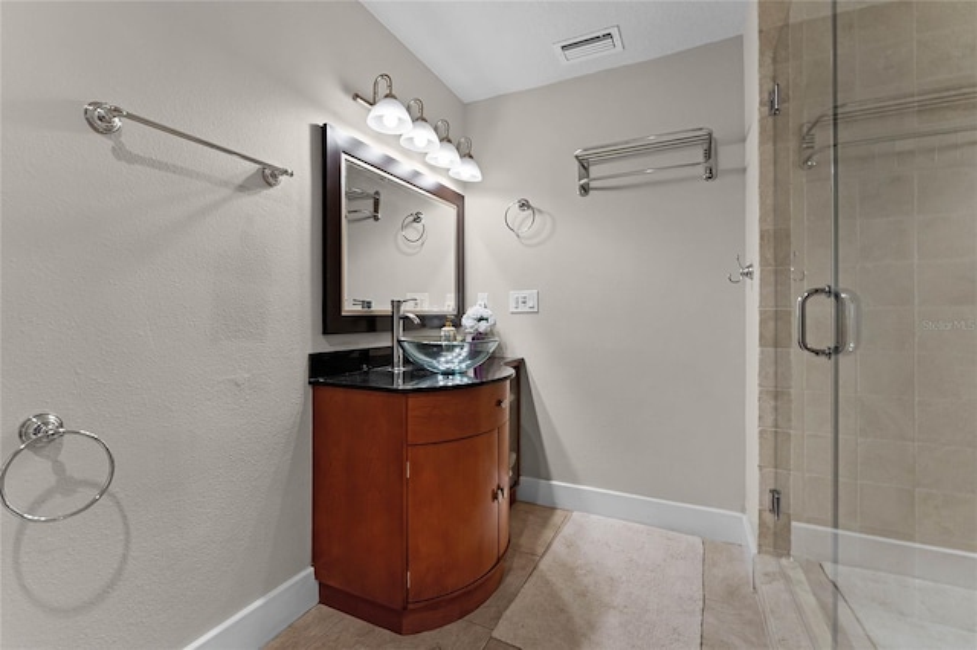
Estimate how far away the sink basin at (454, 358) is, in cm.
159.4
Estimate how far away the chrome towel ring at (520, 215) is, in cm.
224.9
